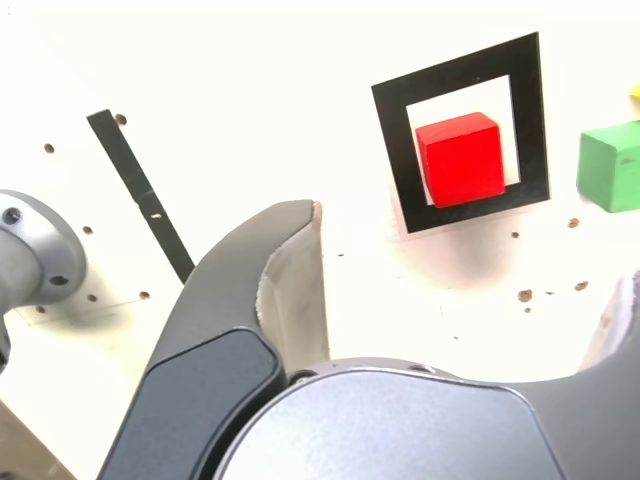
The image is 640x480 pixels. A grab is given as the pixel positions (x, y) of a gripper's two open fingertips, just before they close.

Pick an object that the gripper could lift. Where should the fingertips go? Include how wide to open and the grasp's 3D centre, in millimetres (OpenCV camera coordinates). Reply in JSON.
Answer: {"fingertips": [[404, 166], [506, 141]], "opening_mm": 63, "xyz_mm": [87, -54, 246]}

